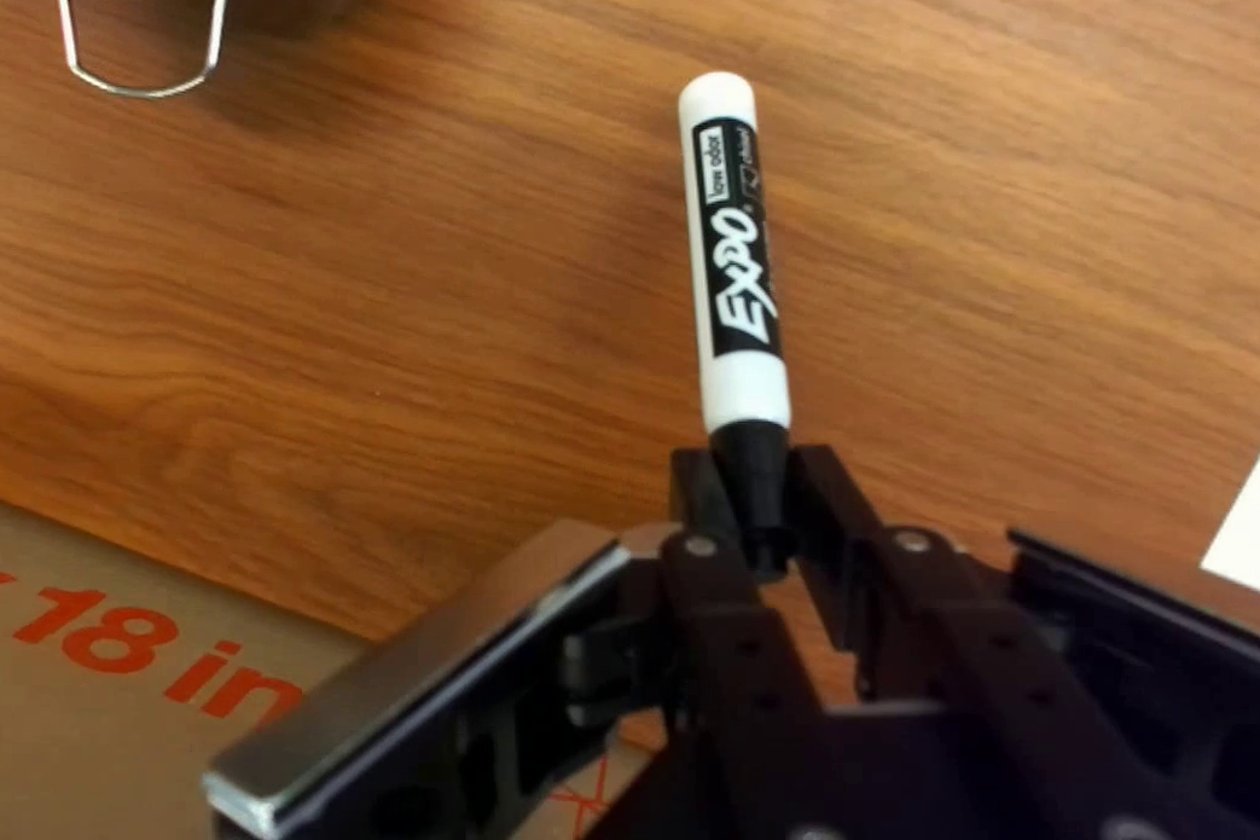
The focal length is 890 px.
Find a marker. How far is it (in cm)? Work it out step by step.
Position in the image: (742, 372)
Edges: (697, 329), (777, 320)
Size in pixels = √((777 - 697)² + (329 - 320)²) = 81 px
Actual size ≈ 1.6 cm
Distance = focal length × actual size / size in pixels = 890 × 1.6 / 81 = 17.6 cm
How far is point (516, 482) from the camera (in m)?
0.270
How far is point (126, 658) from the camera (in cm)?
25.8
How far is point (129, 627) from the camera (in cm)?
26.7
